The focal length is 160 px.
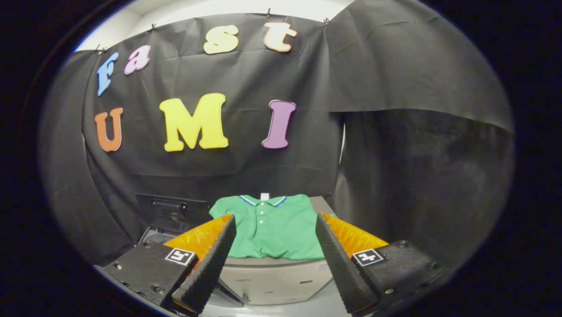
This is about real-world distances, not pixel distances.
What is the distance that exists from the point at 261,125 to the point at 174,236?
2.486ft

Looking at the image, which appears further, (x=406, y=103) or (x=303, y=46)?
(x=303, y=46)

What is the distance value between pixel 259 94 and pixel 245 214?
617 mm

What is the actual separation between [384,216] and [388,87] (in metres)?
0.58

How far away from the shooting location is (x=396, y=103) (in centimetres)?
37.7

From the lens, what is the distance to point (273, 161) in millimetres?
877

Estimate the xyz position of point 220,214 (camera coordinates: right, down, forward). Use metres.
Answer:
(-0.166, 0.178, 0.399)

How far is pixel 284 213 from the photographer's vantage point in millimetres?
443

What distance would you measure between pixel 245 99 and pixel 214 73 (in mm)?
230

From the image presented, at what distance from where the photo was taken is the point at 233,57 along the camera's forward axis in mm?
624

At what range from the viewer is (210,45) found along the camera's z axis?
0.56 meters

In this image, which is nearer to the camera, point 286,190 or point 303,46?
point 303,46

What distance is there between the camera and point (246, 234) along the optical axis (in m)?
0.34

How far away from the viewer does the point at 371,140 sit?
0.60m

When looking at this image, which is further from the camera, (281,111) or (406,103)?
(281,111)

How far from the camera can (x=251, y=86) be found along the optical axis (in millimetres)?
702

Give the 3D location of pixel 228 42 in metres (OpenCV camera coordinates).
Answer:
(-0.269, -0.681, 0.580)

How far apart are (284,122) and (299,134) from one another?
0.11m

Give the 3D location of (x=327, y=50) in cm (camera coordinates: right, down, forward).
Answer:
(25.8, -67.3, 65.4)

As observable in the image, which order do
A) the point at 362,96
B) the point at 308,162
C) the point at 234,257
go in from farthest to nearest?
the point at 308,162 > the point at 362,96 > the point at 234,257

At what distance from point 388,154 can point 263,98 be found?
0.63m

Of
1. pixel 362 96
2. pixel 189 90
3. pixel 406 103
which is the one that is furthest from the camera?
pixel 189 90

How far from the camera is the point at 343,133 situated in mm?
783
